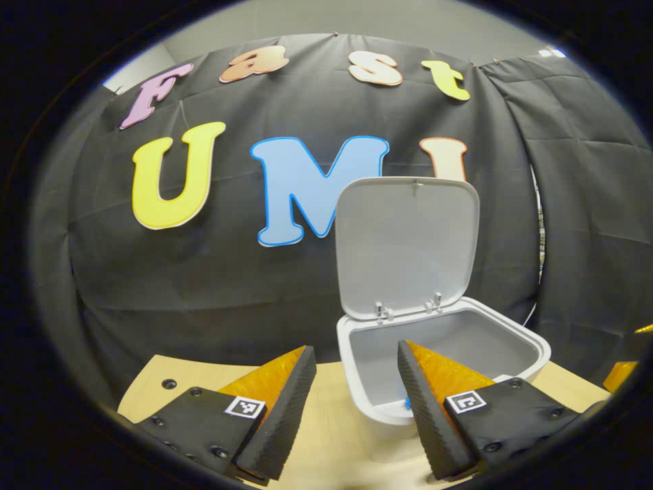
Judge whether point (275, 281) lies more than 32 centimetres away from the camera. yes
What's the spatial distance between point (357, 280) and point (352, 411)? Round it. about 34 centimetres
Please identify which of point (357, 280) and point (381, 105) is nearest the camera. point (357, 280)
